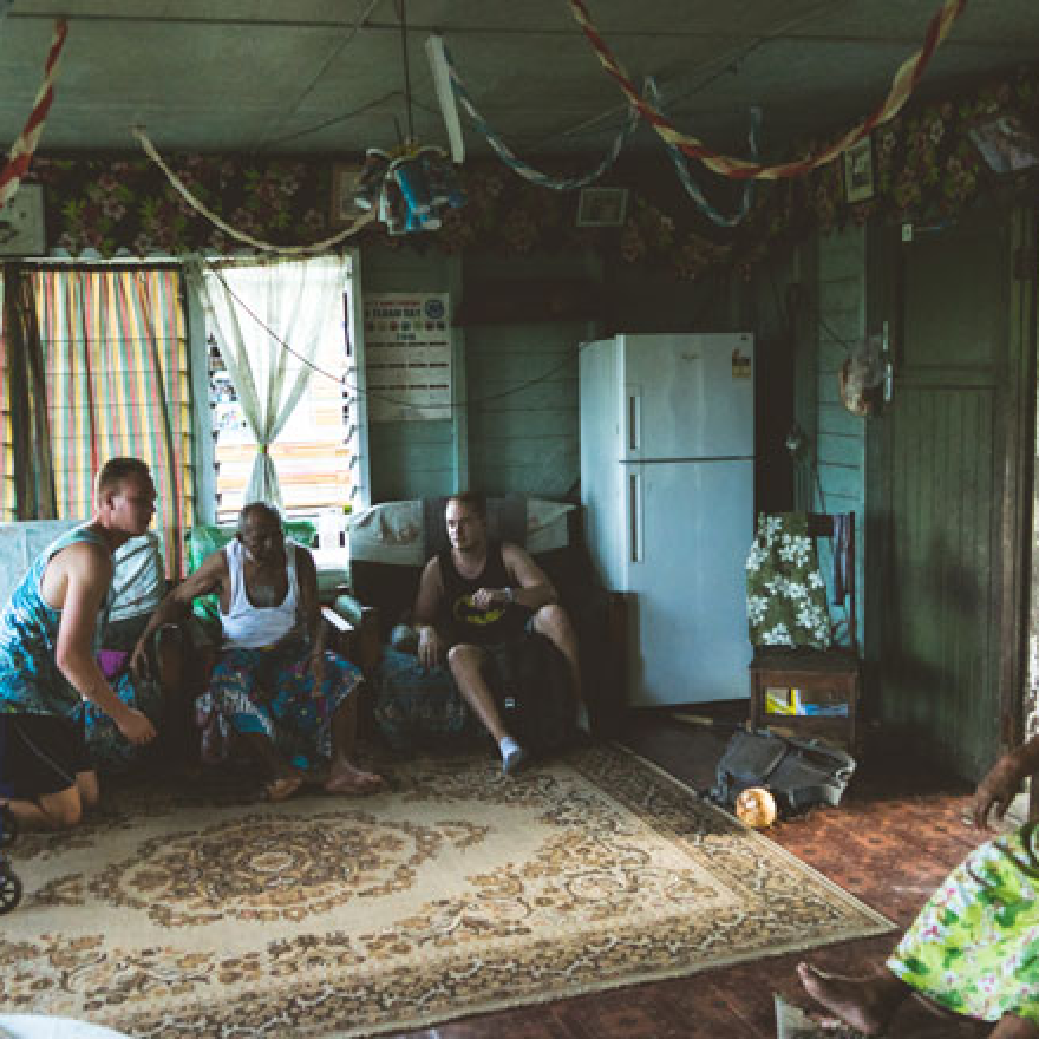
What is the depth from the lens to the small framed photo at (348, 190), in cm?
572.7
